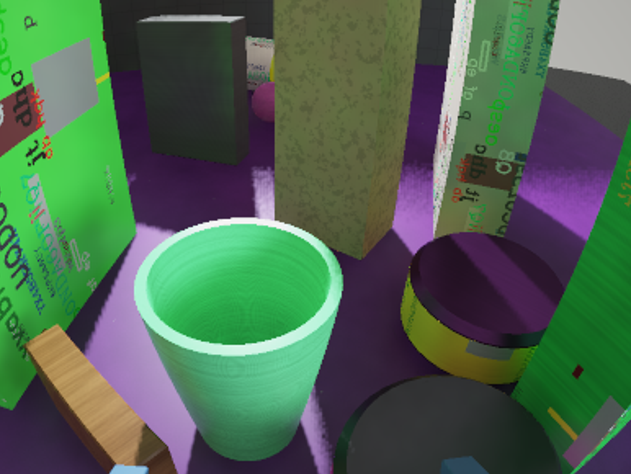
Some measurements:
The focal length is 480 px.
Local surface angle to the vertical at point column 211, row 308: 8°
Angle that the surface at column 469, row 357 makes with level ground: 90°
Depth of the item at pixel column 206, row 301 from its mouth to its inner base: 7.6 centimeters
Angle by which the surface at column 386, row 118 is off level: 90°
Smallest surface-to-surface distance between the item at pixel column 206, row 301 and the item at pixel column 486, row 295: 6.0 centimeters
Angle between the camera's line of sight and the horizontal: 35°
